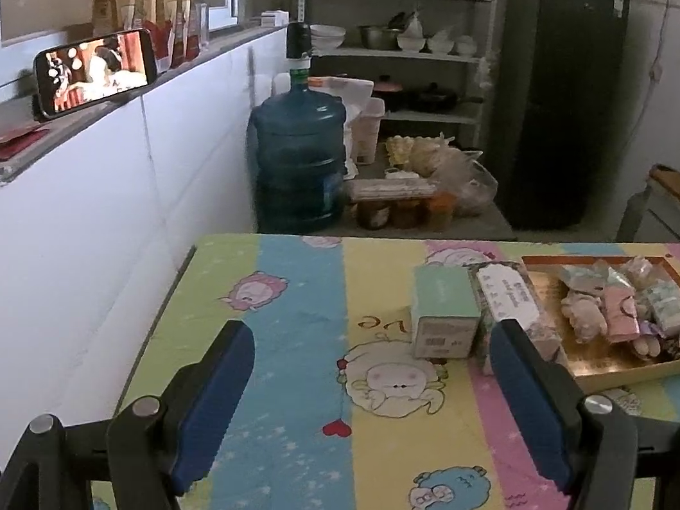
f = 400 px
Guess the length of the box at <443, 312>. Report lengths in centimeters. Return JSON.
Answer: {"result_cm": 10.6}
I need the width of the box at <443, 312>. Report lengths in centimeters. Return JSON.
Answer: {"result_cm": 7.2}
